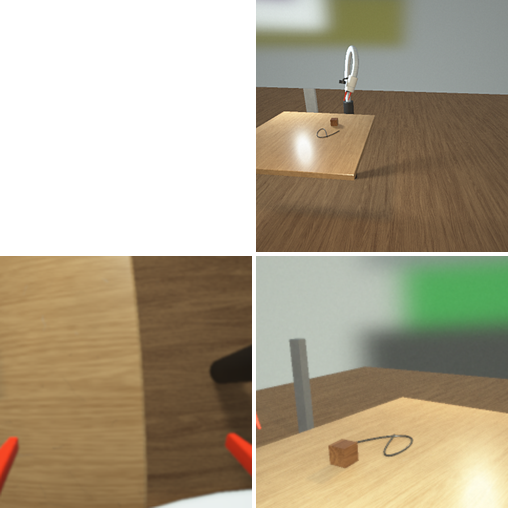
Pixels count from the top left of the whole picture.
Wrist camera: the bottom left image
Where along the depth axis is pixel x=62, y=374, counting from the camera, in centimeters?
That's 22.9 centimeters.

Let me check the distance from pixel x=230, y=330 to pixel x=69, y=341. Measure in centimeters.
Straight line: 89.7 centimeters.

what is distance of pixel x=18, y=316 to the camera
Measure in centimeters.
23.4 centimeters, roughly.

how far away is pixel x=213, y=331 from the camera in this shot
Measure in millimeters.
It's 1004 millimeters away.

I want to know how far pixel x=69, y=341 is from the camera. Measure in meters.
Looks like 0.229 meters.

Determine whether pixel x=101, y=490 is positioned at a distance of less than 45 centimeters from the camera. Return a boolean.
True

